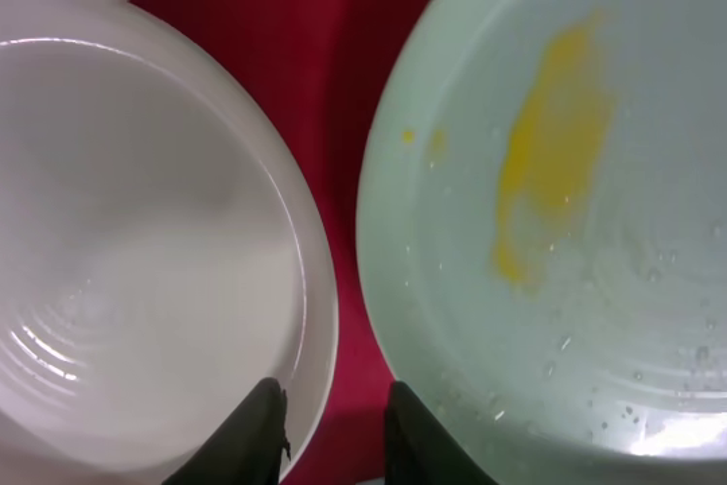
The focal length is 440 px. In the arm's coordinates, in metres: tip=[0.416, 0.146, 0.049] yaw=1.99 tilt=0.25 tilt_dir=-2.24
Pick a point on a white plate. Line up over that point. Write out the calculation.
White plate: pixel (155, 297)
Spot straight below the gripper: (349, 309)
Gap right in the picture: about -0.068 m
Gap up in the picture: about 0.003 m
Picture right, in the arm's axes = (cos(yaw), sin(yaw)) = (cos(1.99), sin(1.99)) = (-0.407, 0.913)
Picture up, in the arm's axes = (-sin(yaw), cos(yaw)) = (-0.913, -0.407)
Move = gap right * picture right + gap up * picture up = -0.068 * (-0.407, 0.913) + 0.003 * (-0.913, -0.407) = (0.025, -0.063) m
New position = tip + move = (0.416, 0.146) + (0.025, -0.063) = (0.441, 0.083) m
Distance to move = sqrt(0.025^2 + (-0.063)^2) = 0.068 m
Lined up already (within 0.02 m)? 0.068 >= 0.02, so no
